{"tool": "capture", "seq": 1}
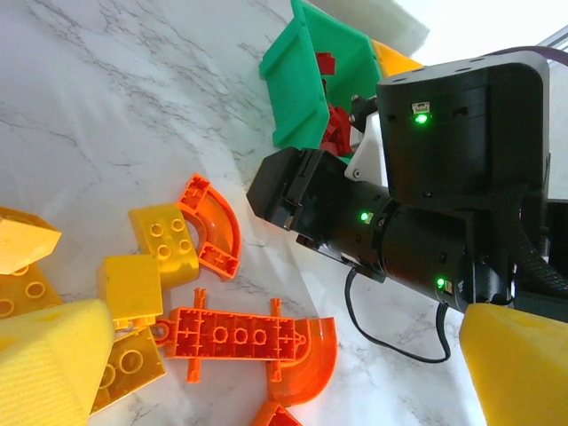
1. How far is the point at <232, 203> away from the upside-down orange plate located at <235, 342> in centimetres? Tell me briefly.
About 12.1 cm.
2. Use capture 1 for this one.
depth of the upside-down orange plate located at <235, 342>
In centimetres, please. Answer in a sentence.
The upside-down orange plate located at <235, 342> sits about 24.3 cm away.
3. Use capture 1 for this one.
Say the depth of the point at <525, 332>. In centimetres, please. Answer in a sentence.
It's 7.6 cm away.
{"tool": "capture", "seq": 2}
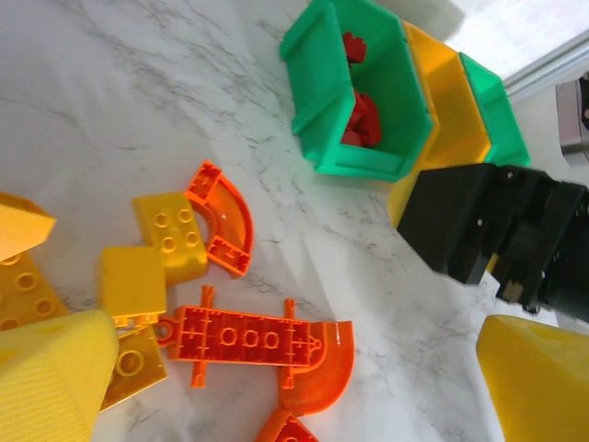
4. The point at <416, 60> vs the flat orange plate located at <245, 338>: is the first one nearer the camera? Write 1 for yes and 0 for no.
0
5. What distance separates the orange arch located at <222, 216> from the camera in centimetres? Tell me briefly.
Looks like 26.5 cm.
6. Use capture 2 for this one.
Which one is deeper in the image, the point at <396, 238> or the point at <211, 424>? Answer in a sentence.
The point at <396, 238> is further.
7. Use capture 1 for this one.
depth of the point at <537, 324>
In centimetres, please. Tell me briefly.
Close to 8.0 cm.
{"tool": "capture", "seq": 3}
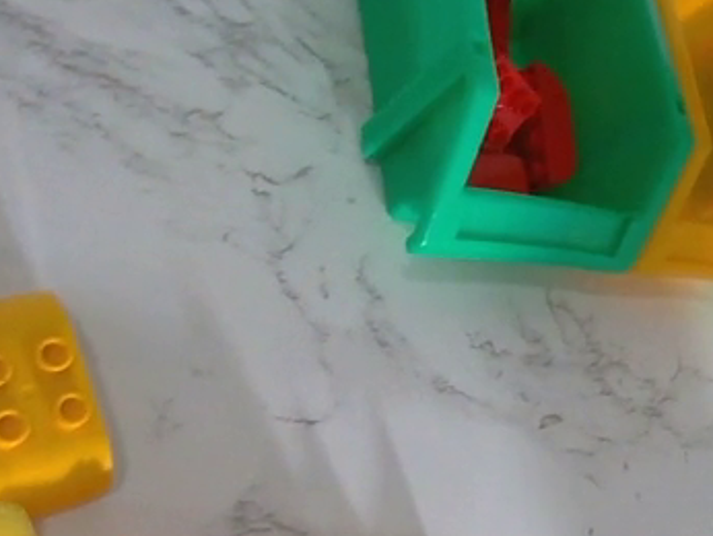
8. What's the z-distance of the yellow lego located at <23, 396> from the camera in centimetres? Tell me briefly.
22.2 cm, roughly.
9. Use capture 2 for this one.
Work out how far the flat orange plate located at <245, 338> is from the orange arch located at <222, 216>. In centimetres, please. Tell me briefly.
About 8.8 cm apart.
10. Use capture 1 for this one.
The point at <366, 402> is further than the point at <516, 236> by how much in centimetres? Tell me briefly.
Roughly 17.3 cm.
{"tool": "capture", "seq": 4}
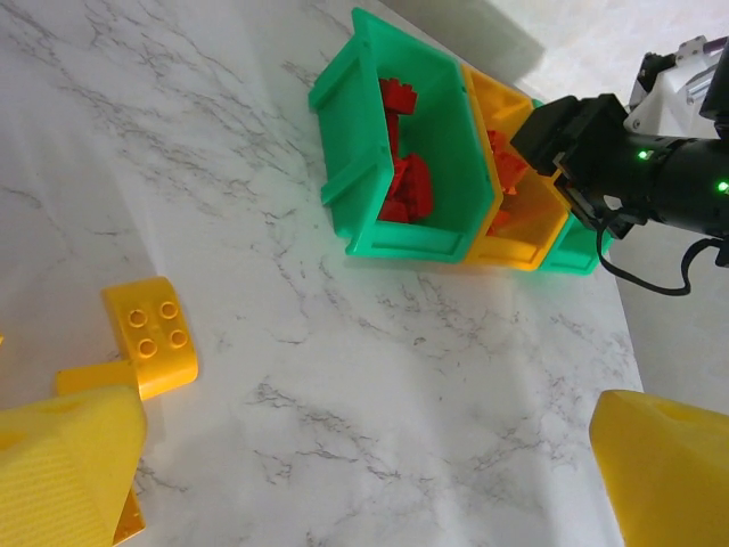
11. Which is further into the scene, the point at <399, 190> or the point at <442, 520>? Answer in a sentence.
That would be the point at <399, 190>.
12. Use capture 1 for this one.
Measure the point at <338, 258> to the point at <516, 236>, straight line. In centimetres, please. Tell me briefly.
Estimated: 13.8 cm.
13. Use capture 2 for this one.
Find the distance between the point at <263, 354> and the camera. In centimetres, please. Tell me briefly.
Estimated at 24.2 cm.
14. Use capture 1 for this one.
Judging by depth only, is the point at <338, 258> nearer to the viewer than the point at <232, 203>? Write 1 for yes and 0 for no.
1
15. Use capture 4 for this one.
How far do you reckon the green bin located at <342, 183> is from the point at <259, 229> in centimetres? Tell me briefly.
About 7.1 cm apart.
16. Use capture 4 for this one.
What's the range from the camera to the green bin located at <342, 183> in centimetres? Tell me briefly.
Approximately 33.2 cm.
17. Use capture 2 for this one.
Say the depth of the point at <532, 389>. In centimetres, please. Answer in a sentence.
The point at <532, 389> sits about 7.8 cm away.
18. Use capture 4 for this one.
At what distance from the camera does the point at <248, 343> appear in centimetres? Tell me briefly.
Roughly 28.2 cm from the viewpoint.
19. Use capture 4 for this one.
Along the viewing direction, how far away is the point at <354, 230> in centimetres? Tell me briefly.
32.2 cm from the camera.
